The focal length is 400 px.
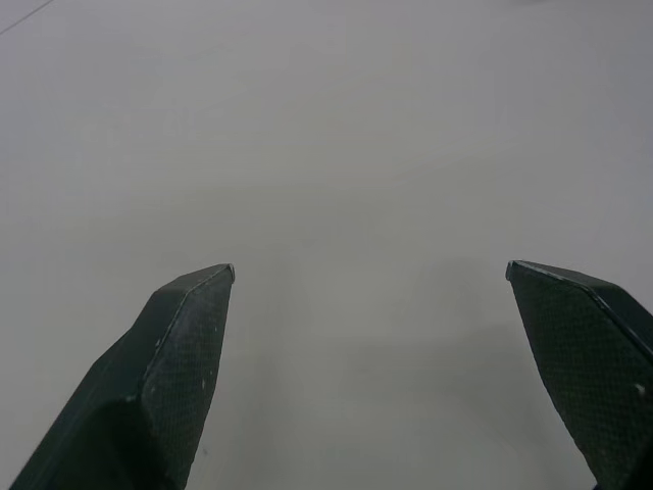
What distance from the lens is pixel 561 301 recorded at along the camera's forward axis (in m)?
0.078

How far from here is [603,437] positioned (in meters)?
0.065

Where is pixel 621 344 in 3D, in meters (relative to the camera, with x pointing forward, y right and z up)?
(0.062, 0.046, -0.015)

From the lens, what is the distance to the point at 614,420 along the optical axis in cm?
6.3

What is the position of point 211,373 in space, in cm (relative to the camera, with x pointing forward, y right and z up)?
(8.1, -2.3, -2.6)

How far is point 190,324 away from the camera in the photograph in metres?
0.071

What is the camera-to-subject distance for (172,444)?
62 millimetres

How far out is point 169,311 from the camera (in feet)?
0.222

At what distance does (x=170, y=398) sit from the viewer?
0.062 meters

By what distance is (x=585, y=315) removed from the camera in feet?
0.232

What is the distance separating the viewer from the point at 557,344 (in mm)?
79

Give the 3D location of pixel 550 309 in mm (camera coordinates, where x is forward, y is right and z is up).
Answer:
(82, 46, -13)
